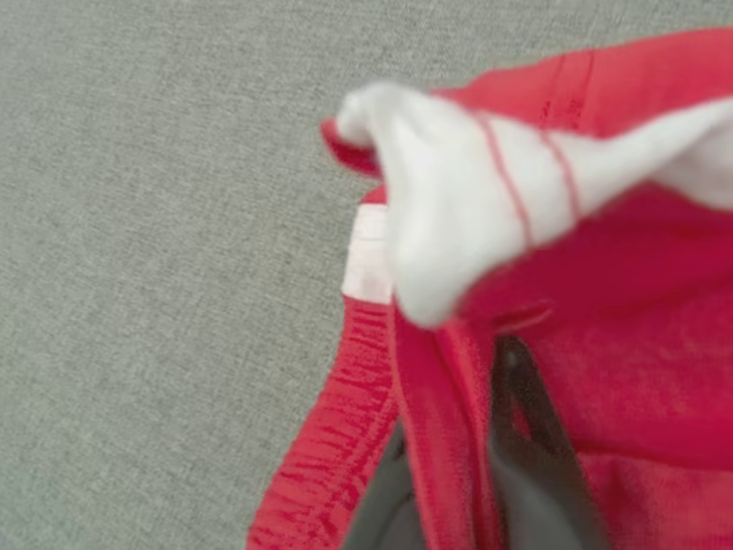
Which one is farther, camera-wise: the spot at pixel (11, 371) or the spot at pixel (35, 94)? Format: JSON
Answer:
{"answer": "spot at pixel (35, 94)"}
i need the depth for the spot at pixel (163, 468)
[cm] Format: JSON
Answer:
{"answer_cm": 19.7}
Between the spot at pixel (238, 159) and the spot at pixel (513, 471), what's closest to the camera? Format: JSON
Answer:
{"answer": "spot at pixel (513, 471)"}
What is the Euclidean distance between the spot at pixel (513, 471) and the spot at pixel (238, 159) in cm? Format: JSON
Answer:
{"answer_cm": 17.1}
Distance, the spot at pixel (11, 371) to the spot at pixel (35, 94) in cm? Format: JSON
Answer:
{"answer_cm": 12.5}
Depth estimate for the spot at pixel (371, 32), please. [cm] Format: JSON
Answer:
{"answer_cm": 21.4}
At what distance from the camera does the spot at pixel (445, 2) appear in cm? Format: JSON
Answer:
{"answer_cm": 20.4}
